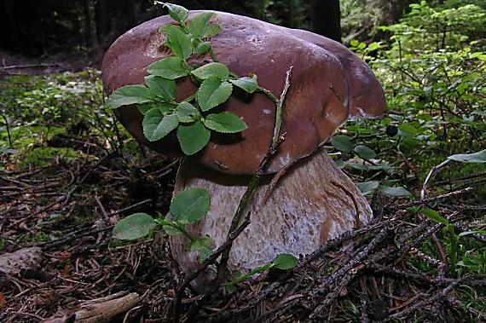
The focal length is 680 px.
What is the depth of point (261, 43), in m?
0.415
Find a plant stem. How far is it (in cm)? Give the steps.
Location: (255, 177)
Edges: (219, 278), (292, 66)
Size in the image = √((292 − 219)² + (278 − 66)²) = 224 px
Actual size ≈ 12.2 cm
Distance from the camera = focal length × actual size / size in the image = 680 × 12.2 / 224 = 37.0 cm
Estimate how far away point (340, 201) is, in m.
0.464
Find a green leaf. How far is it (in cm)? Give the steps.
Location: (130, 96)
Edges: (105, 103), (152, 92)
Size in the image = √((152 − 105)² + (103 − 92)²) = 48 px
Actual size ≈ 2.7 cm
Distance from the camera = focal length × actual size / size in the image = 680 × 2.7 / 48 = 38.3 cm
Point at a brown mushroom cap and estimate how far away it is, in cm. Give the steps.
Location: (270, 60)
Edges: (104, 72), (383, 100)
Size in the image = √((383 − 104)² + (100 − 72)²) = 280 px
Actual size ≈ 16.9 cm
Distance from the camera = focal length × actual size / size in the image = 680 × 16.9 / 280 = 41.0 cm
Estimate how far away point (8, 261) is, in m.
0.484
